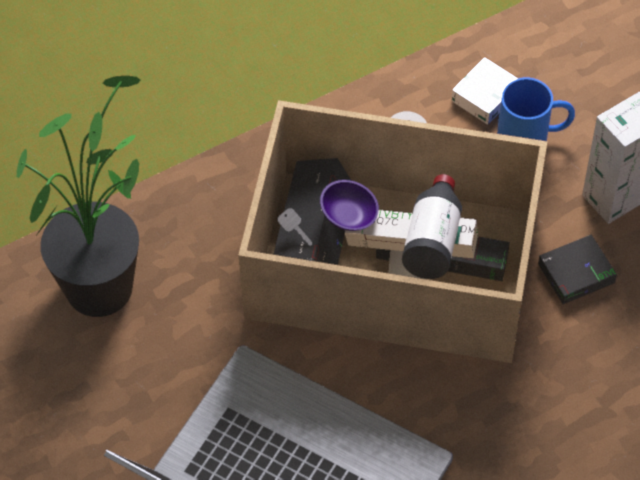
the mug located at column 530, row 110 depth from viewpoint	2.85 metres
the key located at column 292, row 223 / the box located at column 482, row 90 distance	0.40 metres
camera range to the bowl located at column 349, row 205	2.67 metres
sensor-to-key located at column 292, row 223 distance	2.66 metres
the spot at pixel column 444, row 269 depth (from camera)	2.55 metres
